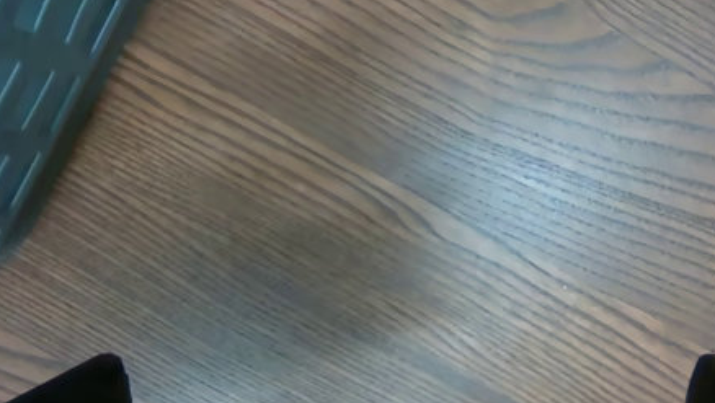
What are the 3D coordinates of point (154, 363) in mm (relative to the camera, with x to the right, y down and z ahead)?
(-104, 83, 282)

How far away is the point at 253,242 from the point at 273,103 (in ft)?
0.233

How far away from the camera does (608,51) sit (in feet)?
0.859

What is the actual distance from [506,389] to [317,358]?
0.331 feet

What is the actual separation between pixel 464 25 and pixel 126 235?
7.95 inches

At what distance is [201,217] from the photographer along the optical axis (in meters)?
0.276

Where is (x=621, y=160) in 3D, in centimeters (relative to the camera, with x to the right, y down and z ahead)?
(13.7, -2.1, 26.4)

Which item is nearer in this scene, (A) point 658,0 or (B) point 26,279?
(A) point 658,0

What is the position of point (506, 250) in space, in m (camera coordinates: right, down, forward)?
(0.078, 0.025, 0.270)

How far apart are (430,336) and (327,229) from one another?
7.7 centimetres

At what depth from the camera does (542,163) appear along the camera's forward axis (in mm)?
266

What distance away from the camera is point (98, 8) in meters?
0.213

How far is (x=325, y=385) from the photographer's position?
0.278 metres

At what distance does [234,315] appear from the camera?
0.278 meters

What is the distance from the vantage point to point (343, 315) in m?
0.276

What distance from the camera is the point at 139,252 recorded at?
10.96 inches

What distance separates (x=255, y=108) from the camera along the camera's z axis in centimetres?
27.2

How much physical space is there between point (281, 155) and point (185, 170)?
49 millimetres
